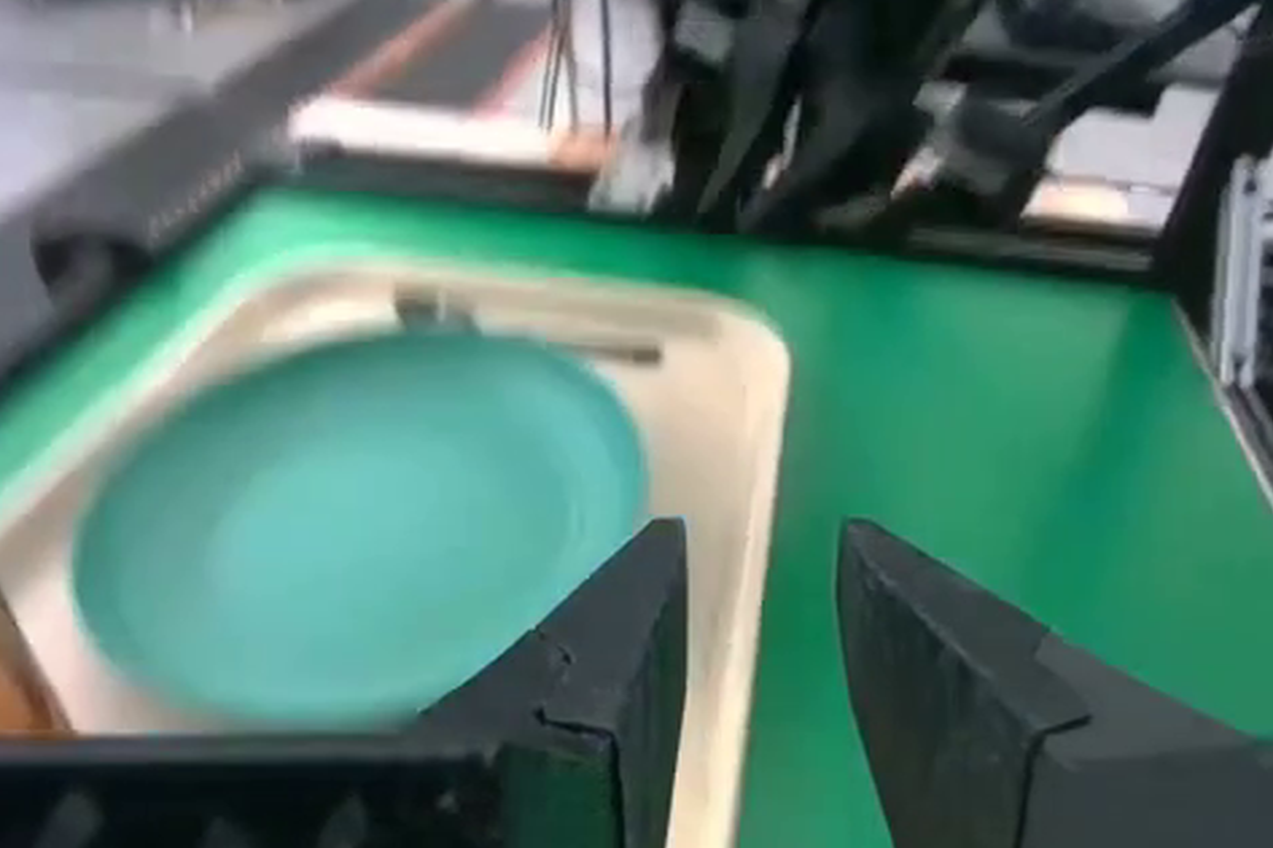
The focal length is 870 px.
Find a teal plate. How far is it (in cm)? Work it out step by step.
Position in the image: (367, 507)
Edges: (131, 680), (576, 363)
Size in pixels = √((576 - 131)² + (680 - 363)²) = 546 px
Physical size ≈ 25.5 cm
Distance from the camera = focal length · physical size / size in pixels = 870 · 25.5 / 546 = 40.6 cm
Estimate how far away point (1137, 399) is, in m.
0.565
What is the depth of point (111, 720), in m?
0.359
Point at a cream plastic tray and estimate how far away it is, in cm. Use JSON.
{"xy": [703, 394], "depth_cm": 54.6}
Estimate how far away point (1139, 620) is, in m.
0.428
